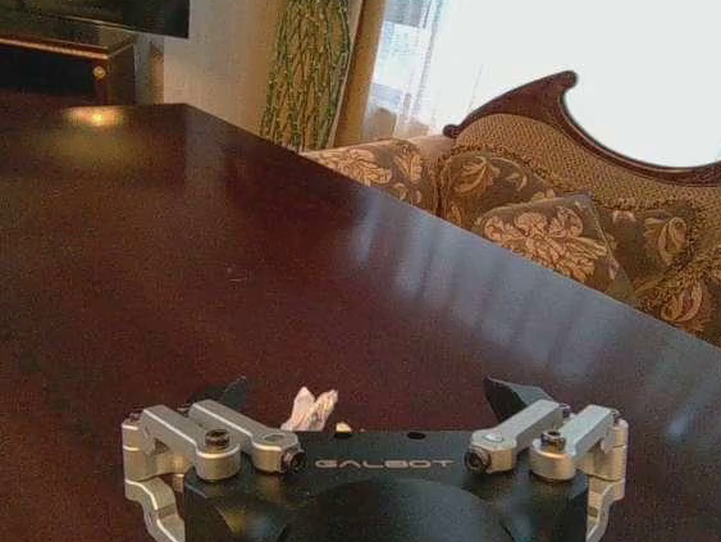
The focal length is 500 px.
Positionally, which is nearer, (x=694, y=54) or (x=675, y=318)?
(x=675, y=318)

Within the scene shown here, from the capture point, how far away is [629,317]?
400 mm

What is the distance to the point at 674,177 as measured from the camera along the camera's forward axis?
1.38m

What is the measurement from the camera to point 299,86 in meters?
1.87

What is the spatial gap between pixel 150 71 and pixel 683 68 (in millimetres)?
2209

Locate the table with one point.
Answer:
(132, 256)

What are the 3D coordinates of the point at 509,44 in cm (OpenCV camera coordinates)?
(62.5, -95.6, 211.9)

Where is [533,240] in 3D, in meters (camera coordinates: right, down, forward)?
(0.419, -0.075, 1.226)

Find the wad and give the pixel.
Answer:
(311, 408)

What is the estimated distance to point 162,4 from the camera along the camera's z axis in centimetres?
193.7

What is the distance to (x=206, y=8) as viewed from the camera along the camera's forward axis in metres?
2.29

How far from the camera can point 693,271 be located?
3.907 feet

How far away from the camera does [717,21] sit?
1707mm

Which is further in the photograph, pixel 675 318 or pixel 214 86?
pixel 214 86

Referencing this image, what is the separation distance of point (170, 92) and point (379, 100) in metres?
1.03

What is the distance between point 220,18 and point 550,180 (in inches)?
71.05

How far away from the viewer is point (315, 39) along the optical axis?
5.905 feet

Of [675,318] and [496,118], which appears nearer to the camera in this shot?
[675,318]

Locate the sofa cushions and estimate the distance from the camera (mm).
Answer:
(553, 236), 1228 mm

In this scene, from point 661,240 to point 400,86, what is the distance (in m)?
1.62
